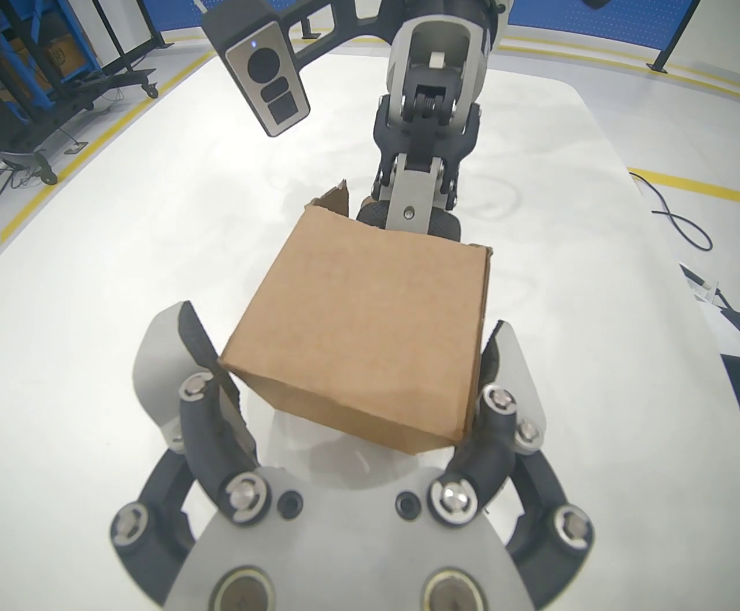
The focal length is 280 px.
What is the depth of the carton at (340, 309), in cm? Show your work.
True size ≈ 8.5 cm
Edge pixels: (265, 276), (479, 370)
Apparent size = √((479 - 265)² + (370 - 276)²) = 234 px
Depth = focal length · true size / apparent size = 280 · 8.5 / 234 = 10.2 cm
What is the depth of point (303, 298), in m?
0.103
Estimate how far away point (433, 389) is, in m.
0.086
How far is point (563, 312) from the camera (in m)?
0.188
